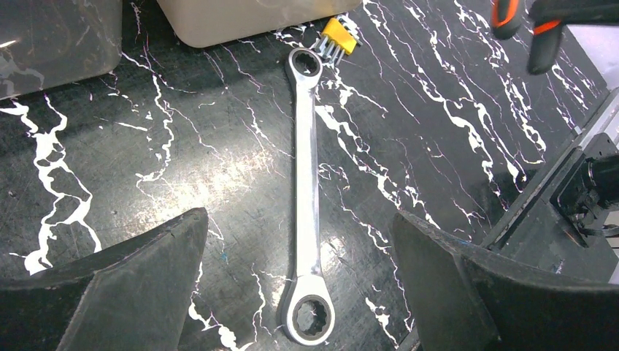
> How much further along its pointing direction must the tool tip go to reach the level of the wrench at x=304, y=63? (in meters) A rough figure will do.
0.17
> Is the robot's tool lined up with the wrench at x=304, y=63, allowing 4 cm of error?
Yes.
